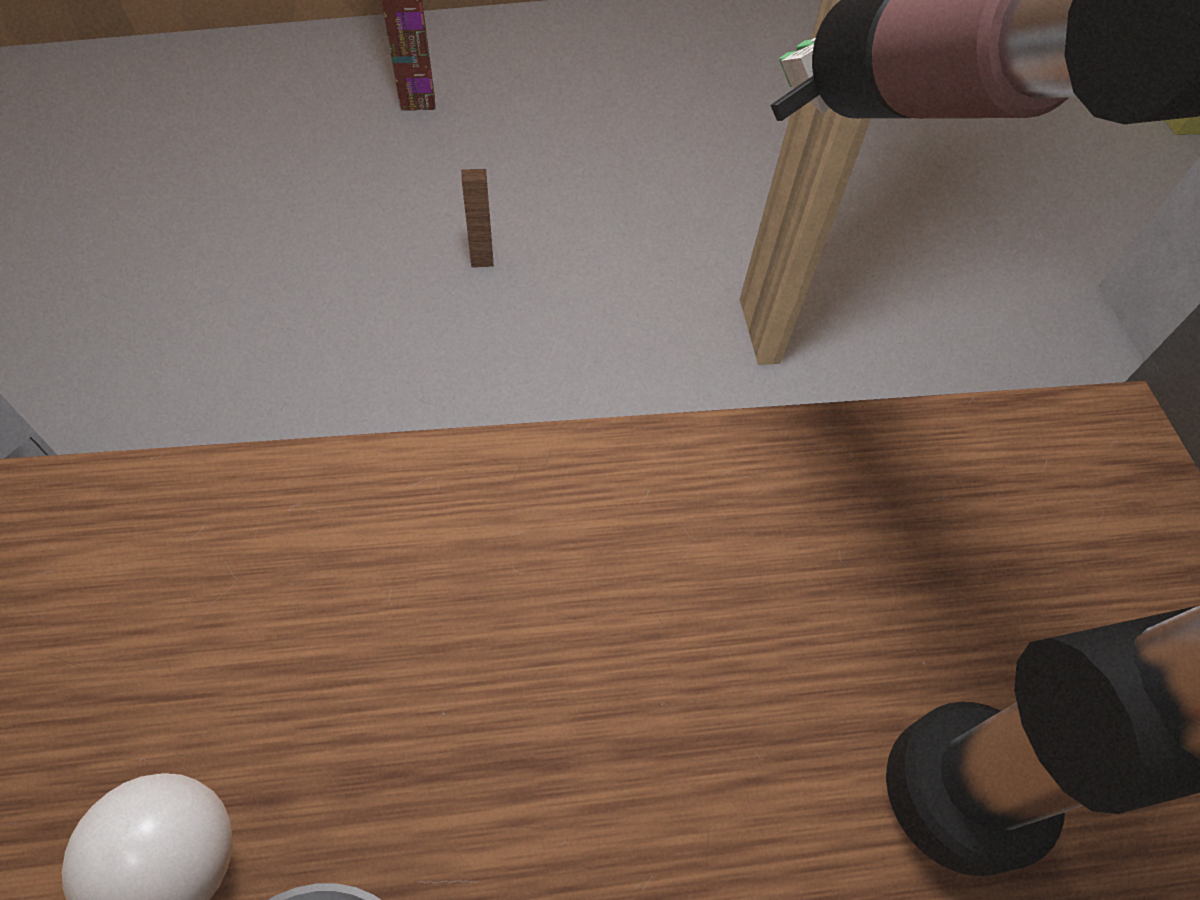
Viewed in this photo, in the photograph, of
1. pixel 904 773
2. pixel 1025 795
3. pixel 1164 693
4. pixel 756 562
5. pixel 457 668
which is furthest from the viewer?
pixel 756 562

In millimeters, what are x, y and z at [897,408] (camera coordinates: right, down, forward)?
(205, -29, 566)

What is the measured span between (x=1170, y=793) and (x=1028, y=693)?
0.169ft

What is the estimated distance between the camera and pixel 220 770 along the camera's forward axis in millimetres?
418

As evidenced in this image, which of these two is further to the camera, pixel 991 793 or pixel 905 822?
pixel 905 822

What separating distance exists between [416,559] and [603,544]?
112mm

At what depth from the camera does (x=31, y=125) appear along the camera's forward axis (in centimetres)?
202.8

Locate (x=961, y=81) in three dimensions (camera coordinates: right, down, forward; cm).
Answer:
(14.4, -14.7, 32.7)

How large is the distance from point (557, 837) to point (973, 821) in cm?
20.0

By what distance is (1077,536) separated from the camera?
0.518m

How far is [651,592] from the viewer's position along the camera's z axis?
0.482m

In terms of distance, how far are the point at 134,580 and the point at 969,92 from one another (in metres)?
0.490

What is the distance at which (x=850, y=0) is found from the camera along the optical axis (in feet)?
1.299

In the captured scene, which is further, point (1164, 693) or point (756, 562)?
point (756, 562)

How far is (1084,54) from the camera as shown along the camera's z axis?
27.0cm

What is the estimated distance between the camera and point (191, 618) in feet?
1.510

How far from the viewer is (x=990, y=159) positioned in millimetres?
2144

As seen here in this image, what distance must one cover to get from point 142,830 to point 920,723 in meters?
0.362

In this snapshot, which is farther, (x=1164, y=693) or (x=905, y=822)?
(x=905, y=822)

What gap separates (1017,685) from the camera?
0.313 metres

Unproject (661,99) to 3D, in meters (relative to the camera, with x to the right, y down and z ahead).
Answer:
(0.166, -0.947, 2.215)

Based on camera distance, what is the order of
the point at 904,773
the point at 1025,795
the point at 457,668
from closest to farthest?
the point at 1025,795 → the point at 904,773 → the point at 457,668

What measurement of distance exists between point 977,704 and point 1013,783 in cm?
8.2
